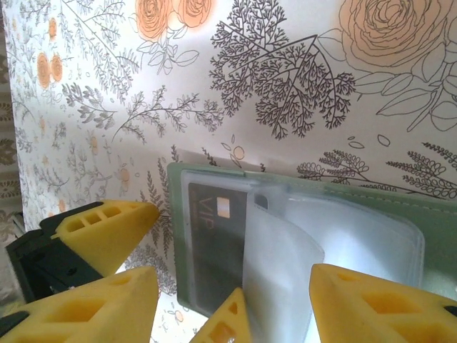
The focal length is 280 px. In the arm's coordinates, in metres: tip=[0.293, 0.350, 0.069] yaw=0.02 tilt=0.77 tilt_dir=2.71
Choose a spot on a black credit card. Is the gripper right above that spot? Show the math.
Black credit card: at (218, 209)
Where the gripper would land: (291, 242)
Offset right in the picture ≈ -0.048 m
Offset up in the picture ≈ 0.006 m
Picture right, in the arm's axes = (cos(yaw), sin(yaw)) = (cos(0.02), sin(0.02)) = (1.000, 0.020)
Picture up, in the arm's axes = (-sin(yaw), cos(yaw)) = (-0.020, 1.000)
Move = offset right × picture right + offset up × picture up = -0.048 × (1.000, 0.020) + 0.006 × (-0.020, 1.000) = (-0.048, 0.005) m
Goal = tip + move = (0.293, 0.350) + (-0.048, 0.005) = (0.245, 0.355) m
Distance to move = √((-0.048)² + 0.005²) = 0.048 m
Lined up (within 0.02 m)? 0.048 ≥ 0.02, so no
